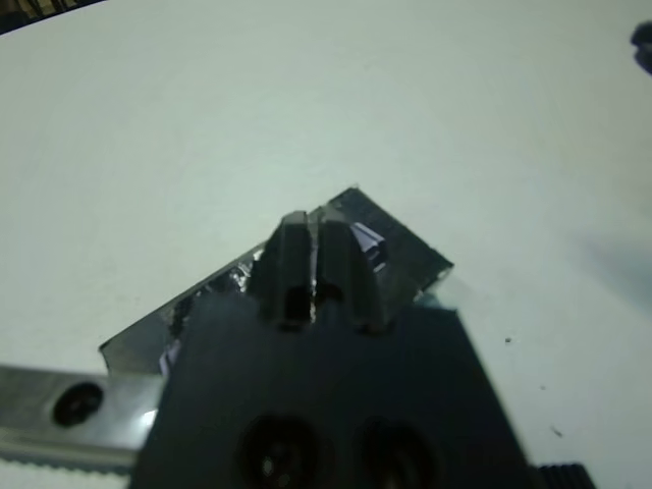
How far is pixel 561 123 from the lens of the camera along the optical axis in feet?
0.585

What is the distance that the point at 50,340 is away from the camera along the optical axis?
0.372ft

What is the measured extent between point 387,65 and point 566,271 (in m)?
0.180

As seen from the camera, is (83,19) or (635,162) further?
(83,19)

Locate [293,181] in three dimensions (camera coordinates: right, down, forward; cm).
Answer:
(-0.7, -3.3, 15.6)

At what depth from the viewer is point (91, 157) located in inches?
6.75

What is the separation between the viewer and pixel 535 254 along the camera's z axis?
0.127 m

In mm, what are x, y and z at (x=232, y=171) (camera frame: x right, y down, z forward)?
(-41, -40, 162)

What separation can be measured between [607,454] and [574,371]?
26 millimetres

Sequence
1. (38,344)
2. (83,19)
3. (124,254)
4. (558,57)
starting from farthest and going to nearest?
(83,19)
(558,57)
(124,254)
(38,344)

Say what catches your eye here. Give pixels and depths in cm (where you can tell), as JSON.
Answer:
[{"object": "black lid", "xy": [393, 255]}, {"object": "white table", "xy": [203, 131], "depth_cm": 18.1}]

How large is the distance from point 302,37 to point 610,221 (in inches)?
9.68

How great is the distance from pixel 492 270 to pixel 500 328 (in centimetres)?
2.5

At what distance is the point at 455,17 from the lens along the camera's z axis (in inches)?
10.53

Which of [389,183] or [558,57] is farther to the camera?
[558,57]

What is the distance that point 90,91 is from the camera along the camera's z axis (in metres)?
0.212

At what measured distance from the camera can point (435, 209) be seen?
0.142 metres

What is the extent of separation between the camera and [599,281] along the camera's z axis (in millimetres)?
119
